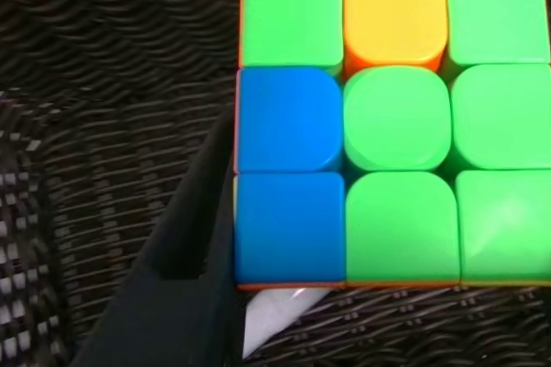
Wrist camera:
Looking at the cube, how wide is it? Tell me briefly.

I'd put it at 2.0 cm.

